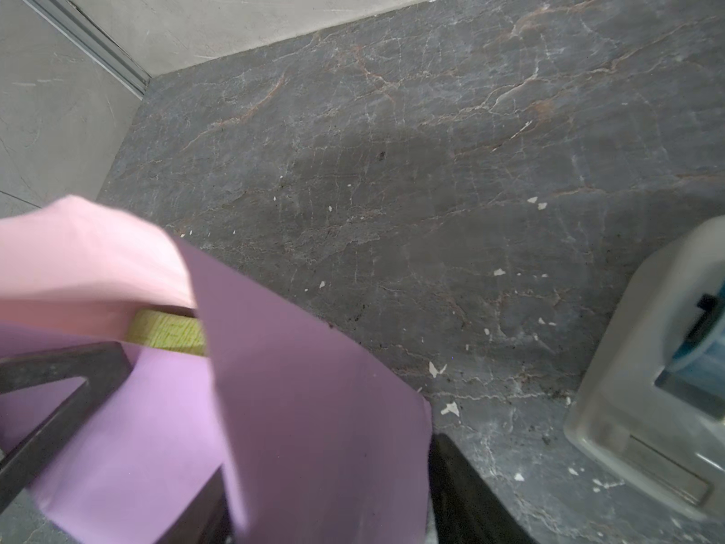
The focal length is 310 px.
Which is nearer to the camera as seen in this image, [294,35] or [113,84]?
[294,35]

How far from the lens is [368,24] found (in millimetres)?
341

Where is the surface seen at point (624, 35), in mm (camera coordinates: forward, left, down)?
(227, -186, -158)

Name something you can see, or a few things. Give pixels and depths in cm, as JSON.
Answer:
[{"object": "grey tape dispenser", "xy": [666, 400], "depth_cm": 13.8}]

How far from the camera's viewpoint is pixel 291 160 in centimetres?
32.5

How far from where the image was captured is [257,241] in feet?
1.011

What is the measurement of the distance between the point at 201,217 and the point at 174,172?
11.3cm

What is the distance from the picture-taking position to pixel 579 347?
18.2 centimetres

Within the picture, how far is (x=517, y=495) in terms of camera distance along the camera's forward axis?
0.173m

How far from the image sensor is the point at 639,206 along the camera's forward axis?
7.56 inches

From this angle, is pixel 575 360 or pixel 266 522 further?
pixel 575 360

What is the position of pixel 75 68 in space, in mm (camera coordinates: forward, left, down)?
(507, 500, -333)

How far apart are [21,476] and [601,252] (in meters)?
0.298

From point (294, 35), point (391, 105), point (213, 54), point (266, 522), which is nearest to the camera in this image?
point (266, 522)

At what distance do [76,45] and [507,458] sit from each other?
810 millimetres

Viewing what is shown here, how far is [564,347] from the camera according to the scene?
0.607ft

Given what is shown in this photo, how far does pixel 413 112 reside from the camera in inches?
11.02

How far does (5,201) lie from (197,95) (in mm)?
343
